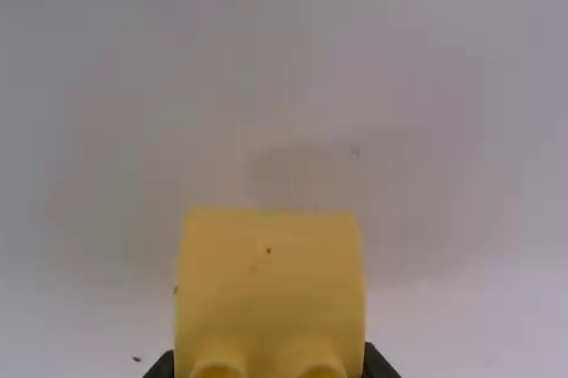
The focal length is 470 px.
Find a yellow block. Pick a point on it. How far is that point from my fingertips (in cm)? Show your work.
Where the fingertips would meet: at (267, 372), depth ≈ 9.5 cm
Yellow block: at (270, 297), depth ≈ 8.0 cm
Forward = object depth − fingertip depth = 8.0 − 9.5 = -1.5 cm
Right of the fingertips ≈ 0.0 cm
Down from the fingertips ≈ -1.8 cm
Total distance = √(forward² + right² + down²) = √((-1.5)² + 0.0² + (-1.8)²) = 2.3 cm
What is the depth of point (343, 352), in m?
0.080
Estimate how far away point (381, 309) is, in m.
0.133
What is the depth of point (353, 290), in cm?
8.2
